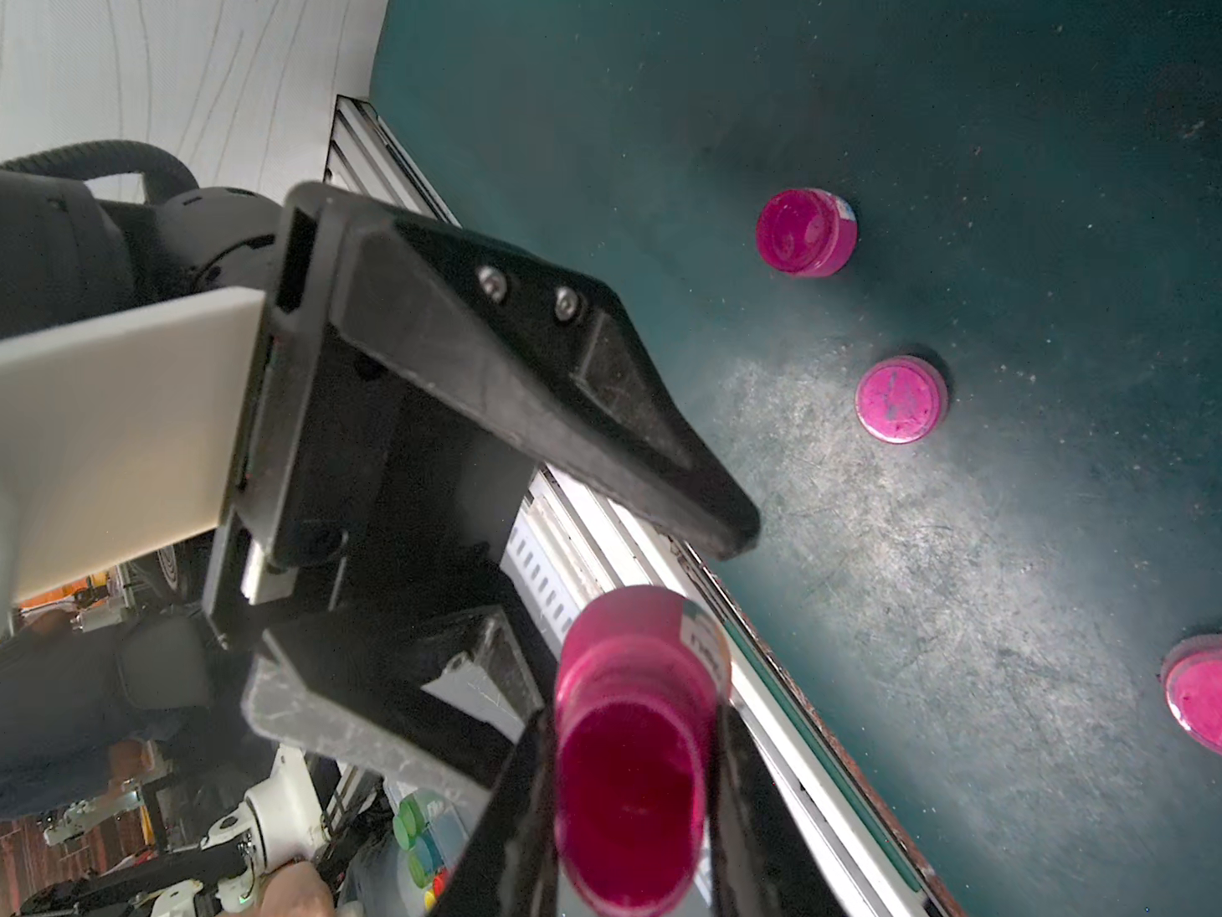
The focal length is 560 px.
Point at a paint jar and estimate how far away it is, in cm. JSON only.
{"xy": [644, 667], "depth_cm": 8.7}
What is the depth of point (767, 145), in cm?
26.4
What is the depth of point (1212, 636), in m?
0.18
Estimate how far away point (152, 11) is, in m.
0.42
